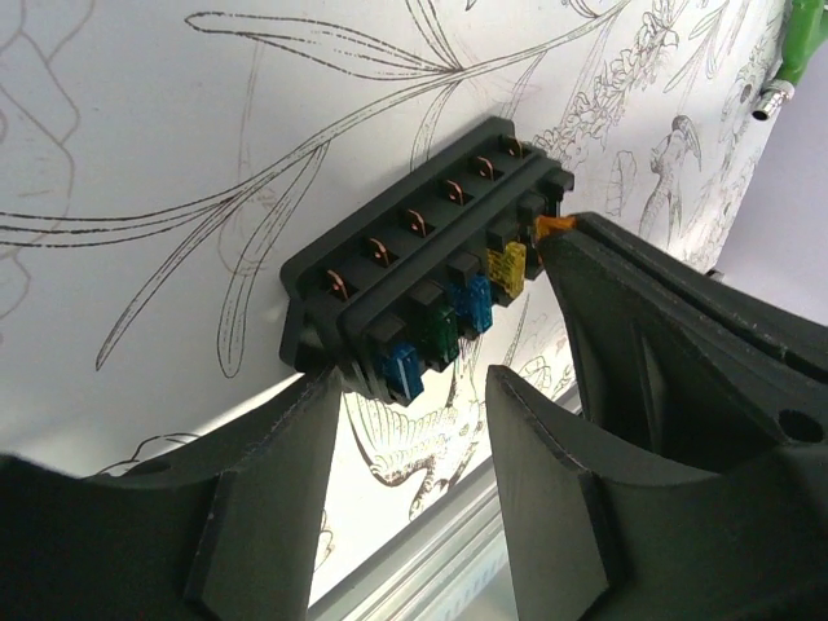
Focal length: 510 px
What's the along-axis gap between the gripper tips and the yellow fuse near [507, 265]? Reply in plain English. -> Along where the gripper points, the separation between its tips and the yellow fuse near [507, 265] is 28 mm.
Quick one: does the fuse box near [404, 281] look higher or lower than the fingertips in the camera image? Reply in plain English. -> In the camera image, the fuse box near [404, 281] appears higher than the fingertips.
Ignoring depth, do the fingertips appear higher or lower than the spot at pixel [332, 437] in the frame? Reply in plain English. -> In the frame, the fingertips appear higher than the spot at pixel [332, 437].
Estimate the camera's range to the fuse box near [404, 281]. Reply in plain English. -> The camera sees the fuse box near [404, 281] at a depth of 132 mm.
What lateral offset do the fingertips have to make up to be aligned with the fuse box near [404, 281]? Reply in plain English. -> For the fingers to line up with the fuse box near [404, 281], the hand should shift 4 mm right.
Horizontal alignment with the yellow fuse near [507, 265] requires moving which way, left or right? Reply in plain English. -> To reach the yellow fuse near [507, 265], the hand has to go right.
